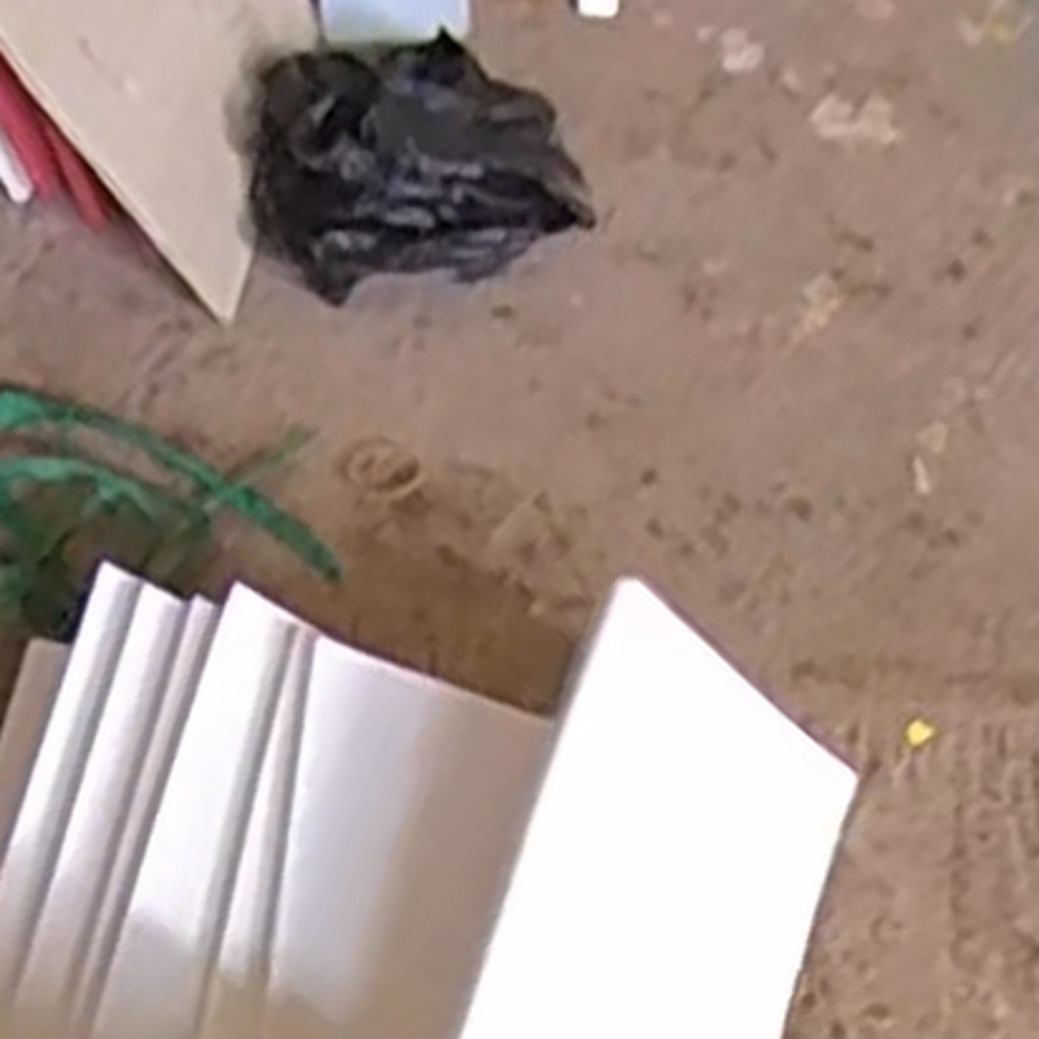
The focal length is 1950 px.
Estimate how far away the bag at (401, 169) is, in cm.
113.0
